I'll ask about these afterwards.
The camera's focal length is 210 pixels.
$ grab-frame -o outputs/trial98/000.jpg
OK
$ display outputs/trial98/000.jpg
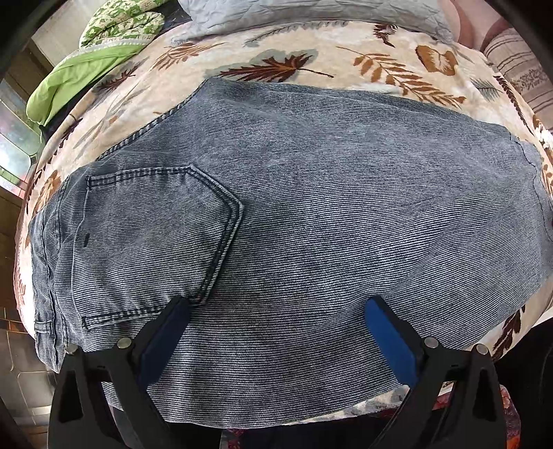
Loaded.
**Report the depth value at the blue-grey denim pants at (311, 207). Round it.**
12cm

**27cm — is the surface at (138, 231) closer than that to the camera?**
Yes

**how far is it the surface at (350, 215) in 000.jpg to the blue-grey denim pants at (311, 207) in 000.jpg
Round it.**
2cm

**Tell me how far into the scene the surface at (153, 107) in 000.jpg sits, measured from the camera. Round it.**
19cm

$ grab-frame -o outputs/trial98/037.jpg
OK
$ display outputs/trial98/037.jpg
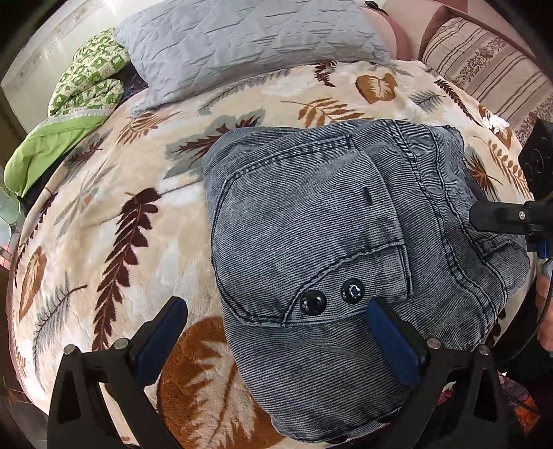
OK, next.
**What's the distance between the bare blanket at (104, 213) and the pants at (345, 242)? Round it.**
26cm

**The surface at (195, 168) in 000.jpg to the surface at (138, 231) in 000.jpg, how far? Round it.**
6cm

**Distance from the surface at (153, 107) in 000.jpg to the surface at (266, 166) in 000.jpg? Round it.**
19cm

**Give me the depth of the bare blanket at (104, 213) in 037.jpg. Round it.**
20cm

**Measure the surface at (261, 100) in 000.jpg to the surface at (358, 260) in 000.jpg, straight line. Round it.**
14cm

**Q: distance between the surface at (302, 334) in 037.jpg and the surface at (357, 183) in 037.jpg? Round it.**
9cm

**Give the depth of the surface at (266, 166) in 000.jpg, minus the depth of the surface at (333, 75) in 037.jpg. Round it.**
-20cm

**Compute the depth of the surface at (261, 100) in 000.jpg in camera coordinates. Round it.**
14cm

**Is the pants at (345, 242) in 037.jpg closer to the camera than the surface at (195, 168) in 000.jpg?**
Yes

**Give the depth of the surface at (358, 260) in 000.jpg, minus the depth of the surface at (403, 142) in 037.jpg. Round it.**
-3cm

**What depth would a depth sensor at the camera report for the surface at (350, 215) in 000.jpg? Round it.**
11cm

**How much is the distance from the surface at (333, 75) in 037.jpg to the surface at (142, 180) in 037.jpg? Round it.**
40cm

